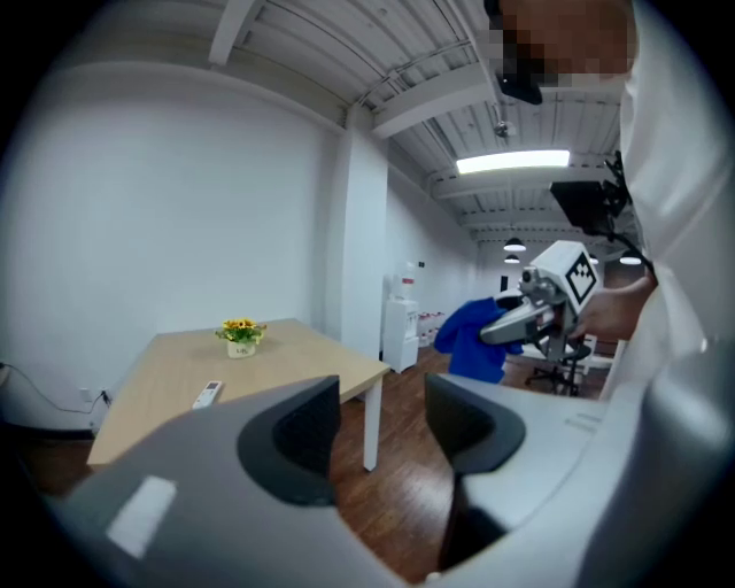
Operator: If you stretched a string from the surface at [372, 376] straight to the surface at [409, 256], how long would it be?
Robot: about 1.96 meters
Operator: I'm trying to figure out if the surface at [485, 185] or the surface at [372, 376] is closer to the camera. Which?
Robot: the surface at [372, 376]
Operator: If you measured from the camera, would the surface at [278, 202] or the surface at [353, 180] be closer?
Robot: the surface at [278, 202]
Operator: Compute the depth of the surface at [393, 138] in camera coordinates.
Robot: about 1.67 meters
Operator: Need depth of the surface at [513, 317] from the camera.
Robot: about 0.17 meters
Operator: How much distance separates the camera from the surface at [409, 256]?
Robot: about 2.29 meters
